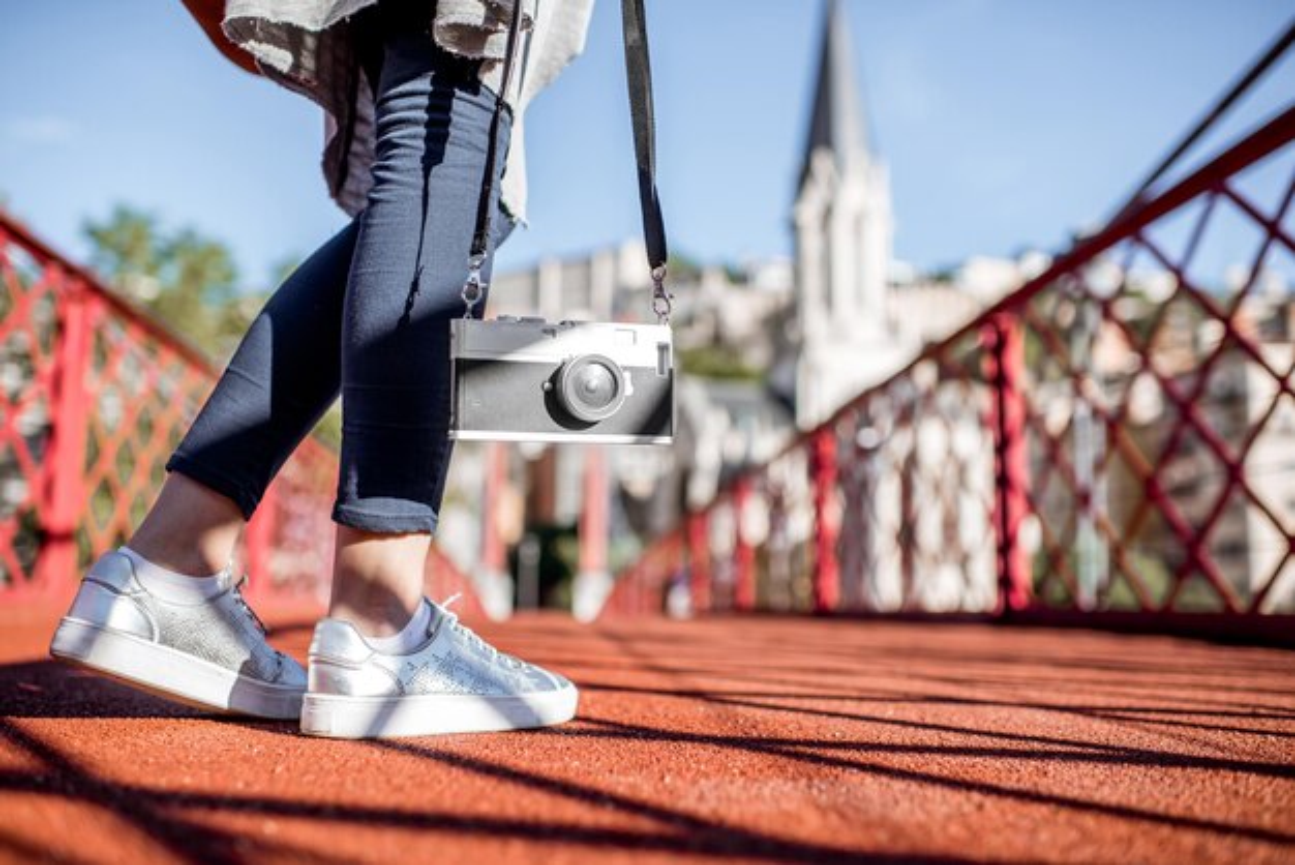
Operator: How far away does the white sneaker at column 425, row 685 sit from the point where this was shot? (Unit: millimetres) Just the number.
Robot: 1451
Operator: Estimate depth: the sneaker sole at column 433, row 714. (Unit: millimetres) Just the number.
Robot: 1440
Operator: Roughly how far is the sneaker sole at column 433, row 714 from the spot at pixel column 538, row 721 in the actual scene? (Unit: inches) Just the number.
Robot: 4.4
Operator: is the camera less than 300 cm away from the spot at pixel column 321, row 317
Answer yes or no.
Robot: yes
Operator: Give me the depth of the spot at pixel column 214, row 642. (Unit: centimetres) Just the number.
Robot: 147.7
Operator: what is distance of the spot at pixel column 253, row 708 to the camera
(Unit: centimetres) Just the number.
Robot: 149.4
